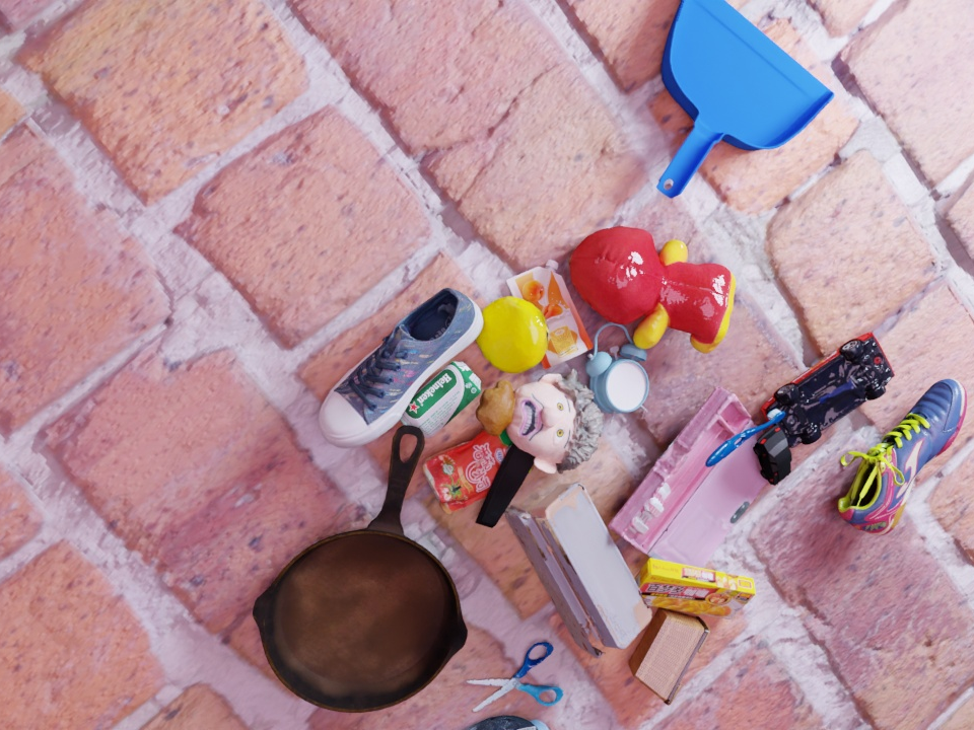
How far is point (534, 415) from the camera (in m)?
1.083
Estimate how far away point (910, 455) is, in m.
1.211
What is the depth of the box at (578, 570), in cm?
116.7
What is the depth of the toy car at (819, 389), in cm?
125.3
